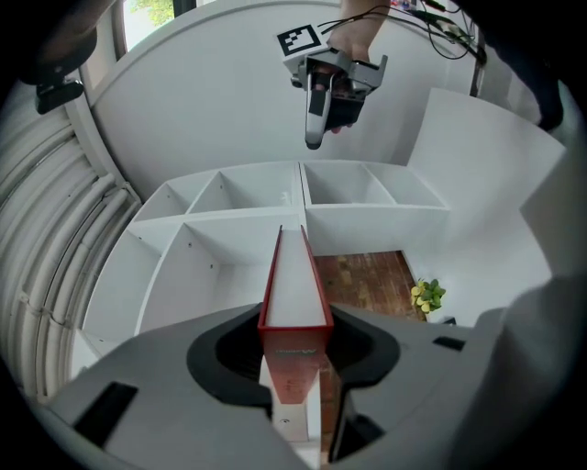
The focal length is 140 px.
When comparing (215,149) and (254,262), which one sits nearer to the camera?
(254,262)

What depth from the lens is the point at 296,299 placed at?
10.1cm

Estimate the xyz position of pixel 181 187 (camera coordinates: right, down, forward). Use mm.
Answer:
(-527, -219, 531)

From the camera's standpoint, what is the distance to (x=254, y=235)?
14.38 inches

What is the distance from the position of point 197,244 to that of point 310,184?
472mm

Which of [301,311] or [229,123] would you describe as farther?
[229,123]

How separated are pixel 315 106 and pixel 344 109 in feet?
0.243

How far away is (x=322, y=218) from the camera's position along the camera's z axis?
1.126 feet

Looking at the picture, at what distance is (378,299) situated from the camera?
0.451 m

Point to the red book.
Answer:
(295, 275)

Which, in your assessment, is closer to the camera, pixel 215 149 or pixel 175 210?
pixel 175 210

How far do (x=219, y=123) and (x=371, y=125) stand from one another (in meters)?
0.792

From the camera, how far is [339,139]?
25.44 inches

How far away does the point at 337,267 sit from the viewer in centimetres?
54.5

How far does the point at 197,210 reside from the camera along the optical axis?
37.4 cm

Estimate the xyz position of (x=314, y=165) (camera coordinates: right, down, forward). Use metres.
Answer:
(0.081, -0.264, 0.497)

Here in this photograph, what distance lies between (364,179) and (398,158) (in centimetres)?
29.0

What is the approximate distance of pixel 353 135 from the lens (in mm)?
561
